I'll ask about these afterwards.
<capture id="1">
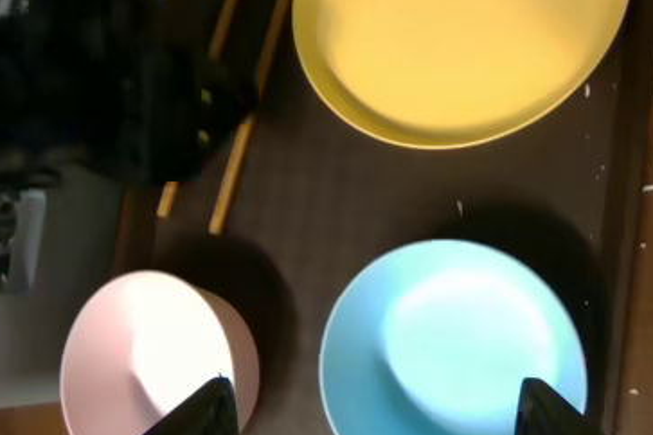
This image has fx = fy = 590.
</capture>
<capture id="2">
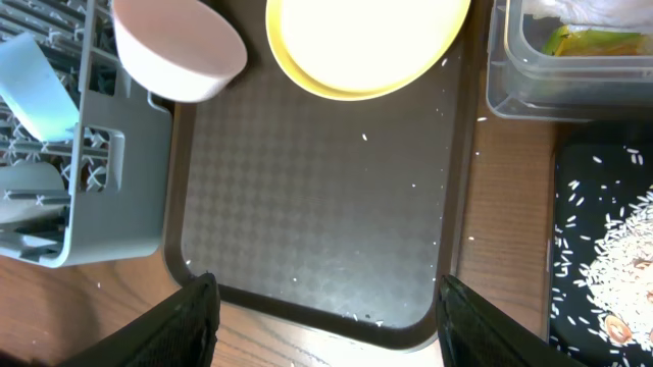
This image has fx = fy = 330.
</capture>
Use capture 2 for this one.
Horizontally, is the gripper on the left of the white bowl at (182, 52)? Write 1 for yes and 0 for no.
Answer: 0
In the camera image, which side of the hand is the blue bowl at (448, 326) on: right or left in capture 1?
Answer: Right.
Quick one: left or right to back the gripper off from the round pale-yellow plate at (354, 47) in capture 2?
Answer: Left.
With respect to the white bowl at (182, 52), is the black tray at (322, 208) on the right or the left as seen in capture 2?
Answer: Right.
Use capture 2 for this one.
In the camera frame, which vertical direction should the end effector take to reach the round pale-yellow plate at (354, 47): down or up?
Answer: Up.
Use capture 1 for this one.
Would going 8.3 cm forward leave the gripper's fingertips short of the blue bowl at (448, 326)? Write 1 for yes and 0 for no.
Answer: 1
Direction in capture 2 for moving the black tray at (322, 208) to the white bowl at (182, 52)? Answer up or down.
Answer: Up.
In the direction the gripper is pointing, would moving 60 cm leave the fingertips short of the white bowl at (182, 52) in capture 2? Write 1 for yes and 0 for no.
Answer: 0
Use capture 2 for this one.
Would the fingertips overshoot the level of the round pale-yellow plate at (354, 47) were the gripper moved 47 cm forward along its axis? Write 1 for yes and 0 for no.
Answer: 1
